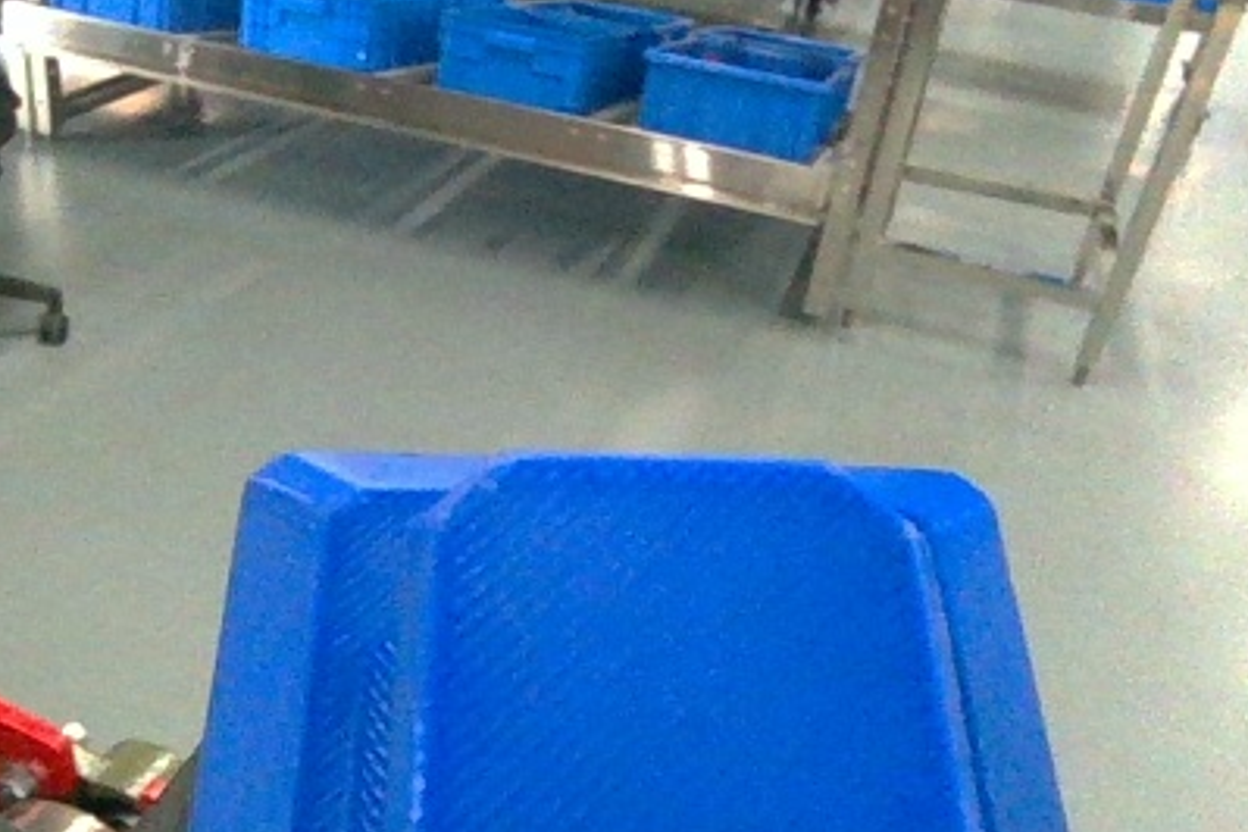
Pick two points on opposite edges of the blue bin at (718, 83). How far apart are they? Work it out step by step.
Actual span ~ 38.8 cm
Opposite edges: (649, 70), (845, 109)
Span in pixels = sqrt((845 - 649)**2 + (109 - 70)**2) = 200 px
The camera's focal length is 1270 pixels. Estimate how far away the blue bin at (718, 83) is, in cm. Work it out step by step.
Depth = focal length * actual span / span in pixels = 1270 * 38.8 / 200 = 246.4 cm
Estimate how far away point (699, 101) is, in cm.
244.0
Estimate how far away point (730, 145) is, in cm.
245.3
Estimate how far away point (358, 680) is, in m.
0.068
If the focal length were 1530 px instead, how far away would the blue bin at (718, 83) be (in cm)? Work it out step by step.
Depth = focal length * actual span / span in pixels = 1530 * 38.8 / 200 = 296.8 cm
